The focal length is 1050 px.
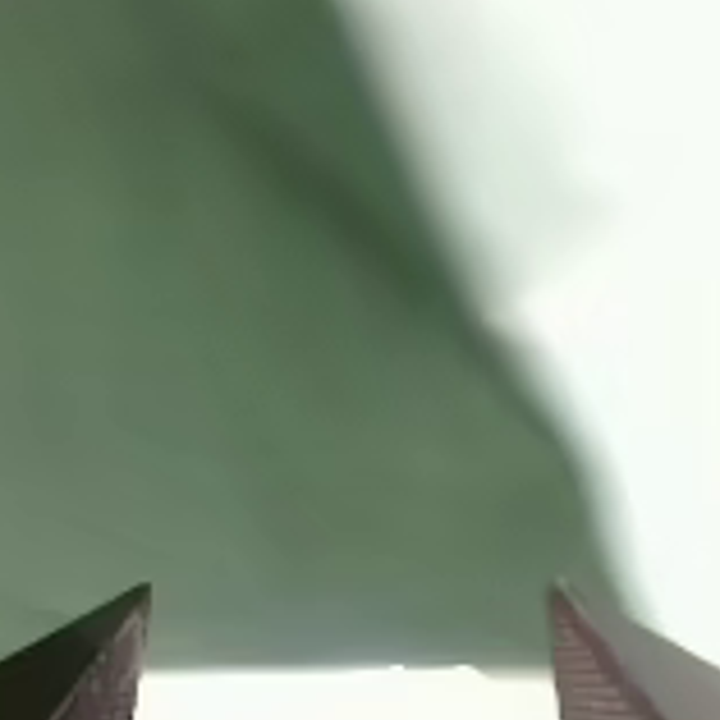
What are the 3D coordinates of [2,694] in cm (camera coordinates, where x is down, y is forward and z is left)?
(4.5, 14.0, 4.9)

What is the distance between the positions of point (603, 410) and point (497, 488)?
0.04m

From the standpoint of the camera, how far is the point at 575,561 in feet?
0.83

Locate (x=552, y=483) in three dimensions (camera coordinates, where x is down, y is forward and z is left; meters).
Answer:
(0.029, 0.249, -0.046)

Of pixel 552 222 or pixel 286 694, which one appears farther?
pixel 286 694

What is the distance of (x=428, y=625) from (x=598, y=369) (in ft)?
0.30

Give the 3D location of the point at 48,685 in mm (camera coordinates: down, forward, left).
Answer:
(46, 144, 44)

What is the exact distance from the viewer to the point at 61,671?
5.87 inches

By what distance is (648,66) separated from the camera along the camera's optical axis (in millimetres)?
208

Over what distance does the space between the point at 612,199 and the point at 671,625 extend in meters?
0.10

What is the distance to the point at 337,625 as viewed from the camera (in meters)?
0.30

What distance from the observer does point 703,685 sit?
0.482ft

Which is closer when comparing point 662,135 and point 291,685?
point 662,135

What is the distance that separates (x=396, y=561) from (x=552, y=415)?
0.07 metres

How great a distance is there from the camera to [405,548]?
0.911ft

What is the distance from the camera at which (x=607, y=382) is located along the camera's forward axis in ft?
0.77

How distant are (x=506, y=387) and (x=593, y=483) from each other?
30 mm

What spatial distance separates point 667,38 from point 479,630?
0.500 ft

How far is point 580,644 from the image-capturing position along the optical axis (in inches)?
6.88

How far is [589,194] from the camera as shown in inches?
8.73

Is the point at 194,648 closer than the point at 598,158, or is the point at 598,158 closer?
the point at 598,158
